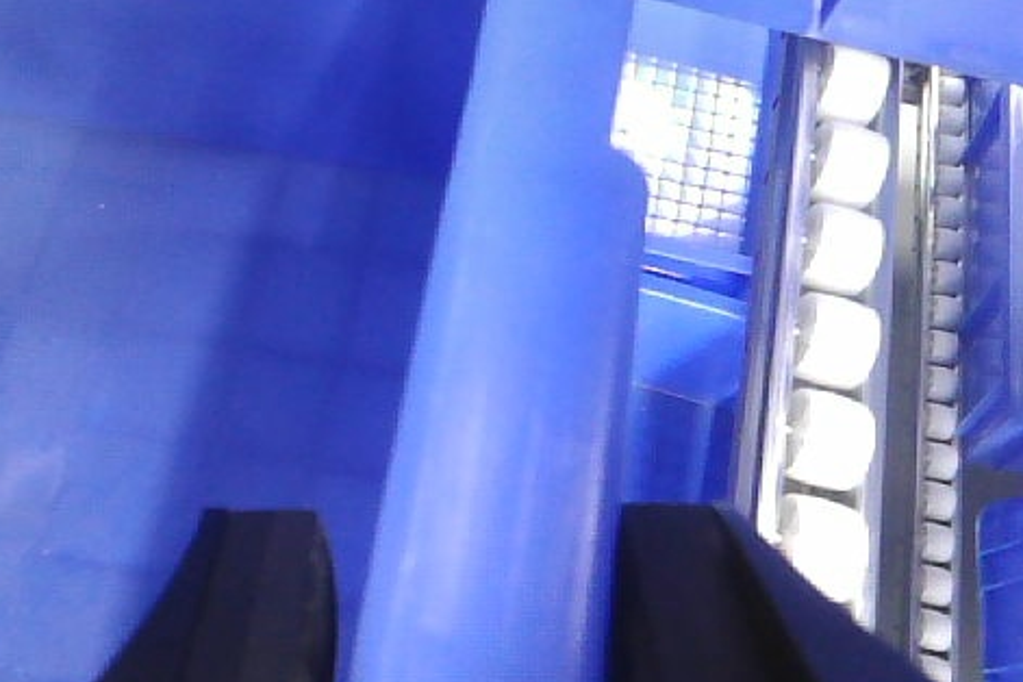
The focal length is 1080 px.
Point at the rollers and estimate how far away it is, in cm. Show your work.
Pixel: (832, 346)
Edge pixels: (794, 323), (883, 330)
Span in pixels = √((883 − 794)² + (330 − 323)²) = 89 px
Actual span ≈ 3.0 cm
Depth = focal length × actual span ÷ span in pixels = 1080 × 3.0 ÷ 89 = 36.4 cm
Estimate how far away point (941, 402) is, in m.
0.962
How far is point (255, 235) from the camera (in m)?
0.306
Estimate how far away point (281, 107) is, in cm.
29.7
